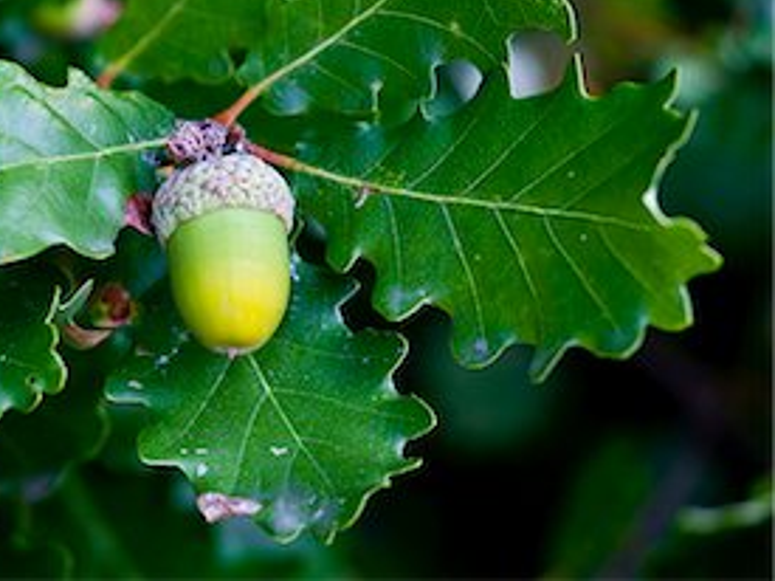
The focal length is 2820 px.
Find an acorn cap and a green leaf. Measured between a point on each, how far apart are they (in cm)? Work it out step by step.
Acorn cap: at (221, 193), depth ≈ 36.0 cm
Green leaf: at (517, 218), depth ≈ 36.8 cm
Offset in the image plane ≈ 3.9 cm
Depth offset = 36.8 − 36.0 = 0.8 cm
Total distance = √(offset in the image plane² + depth offset²) = √(3.9² + 0.8²) = 4.0 cm
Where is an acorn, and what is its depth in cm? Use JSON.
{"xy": [226, 249], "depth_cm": 35.5}
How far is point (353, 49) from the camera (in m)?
0.39
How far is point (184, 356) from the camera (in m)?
0.38
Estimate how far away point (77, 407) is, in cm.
42.5
